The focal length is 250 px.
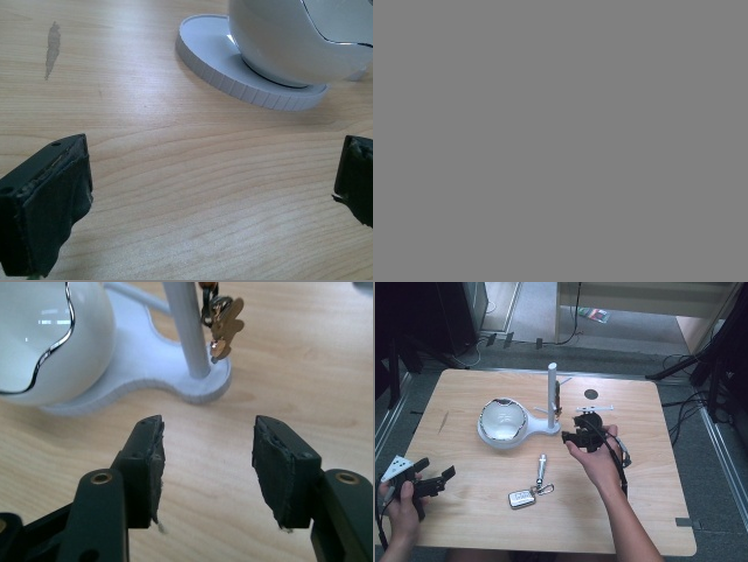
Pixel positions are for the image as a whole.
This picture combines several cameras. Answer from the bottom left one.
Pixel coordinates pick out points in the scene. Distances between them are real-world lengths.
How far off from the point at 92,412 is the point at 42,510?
0.329 ft

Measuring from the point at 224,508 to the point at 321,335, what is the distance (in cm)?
18.4

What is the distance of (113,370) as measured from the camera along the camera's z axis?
257 mm

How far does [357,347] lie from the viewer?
227 millimetres

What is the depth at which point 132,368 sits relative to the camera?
0.254 meters

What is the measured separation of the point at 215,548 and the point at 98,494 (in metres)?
0.152

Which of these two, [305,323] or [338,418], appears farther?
[305,323]

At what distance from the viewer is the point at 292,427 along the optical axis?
0.211 m

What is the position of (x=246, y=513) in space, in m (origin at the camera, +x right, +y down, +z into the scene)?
(0.046, 0.070, 0.193)

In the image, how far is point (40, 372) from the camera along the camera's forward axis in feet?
0.592

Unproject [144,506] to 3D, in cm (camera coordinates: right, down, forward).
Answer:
(-1.2, 2.5, 7.6)

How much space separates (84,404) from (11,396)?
0.064 meters

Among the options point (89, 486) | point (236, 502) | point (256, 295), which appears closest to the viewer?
point (89, 486)

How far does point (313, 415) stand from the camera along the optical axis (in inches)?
8.33

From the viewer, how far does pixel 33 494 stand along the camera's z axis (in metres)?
0.235

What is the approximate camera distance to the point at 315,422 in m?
0.209

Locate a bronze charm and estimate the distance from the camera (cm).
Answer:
(224, 327), 18.7 cm

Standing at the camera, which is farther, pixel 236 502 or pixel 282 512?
pixel 236 502
